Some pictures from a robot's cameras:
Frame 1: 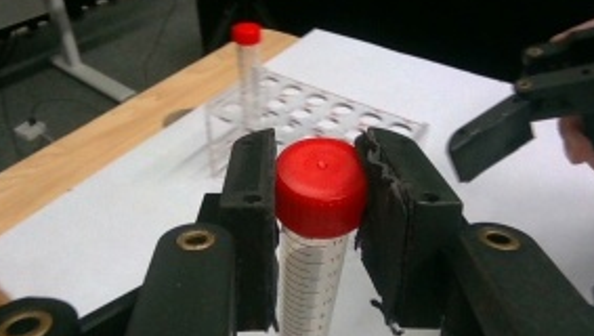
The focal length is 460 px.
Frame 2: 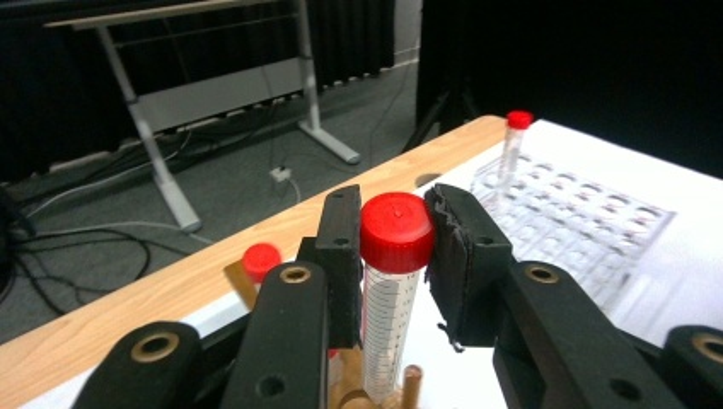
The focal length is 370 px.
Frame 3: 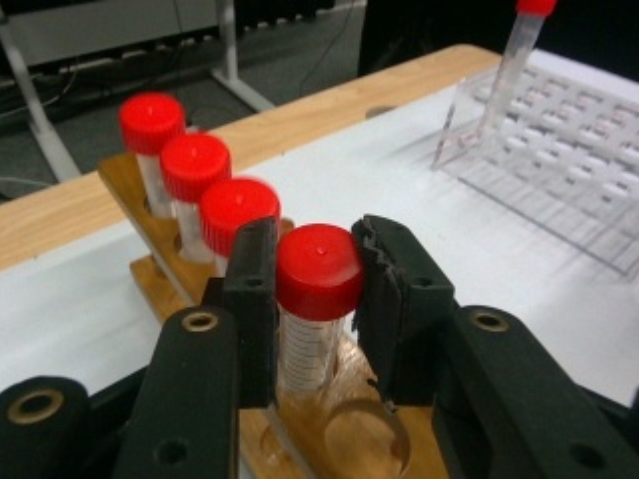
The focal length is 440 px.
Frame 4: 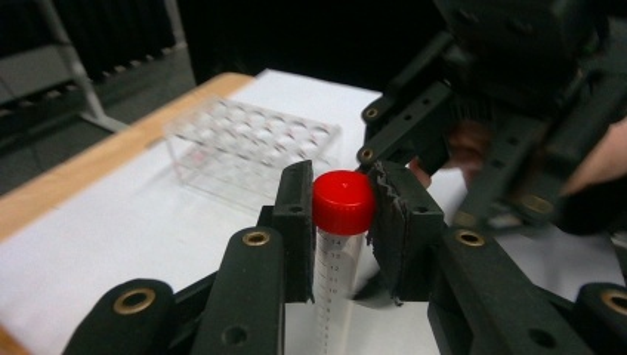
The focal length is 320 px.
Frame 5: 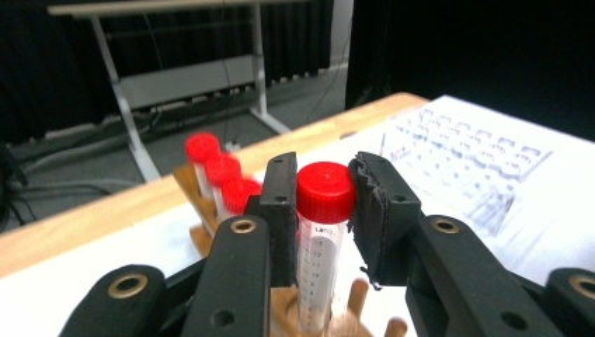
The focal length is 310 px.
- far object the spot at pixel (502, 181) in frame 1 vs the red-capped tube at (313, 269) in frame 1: The spot at pixel (502, 181) in frame 1.
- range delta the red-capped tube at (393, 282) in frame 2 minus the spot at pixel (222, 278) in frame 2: -30 cm.
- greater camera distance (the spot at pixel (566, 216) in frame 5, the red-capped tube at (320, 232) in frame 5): The spot at pixel (566, 216) in frame 5.
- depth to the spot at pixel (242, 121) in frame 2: 209 cm.
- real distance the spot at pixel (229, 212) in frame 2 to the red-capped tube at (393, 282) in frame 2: 144 cm.
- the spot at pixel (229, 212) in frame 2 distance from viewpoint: 144 cm.
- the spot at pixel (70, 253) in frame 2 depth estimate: 129 cm.
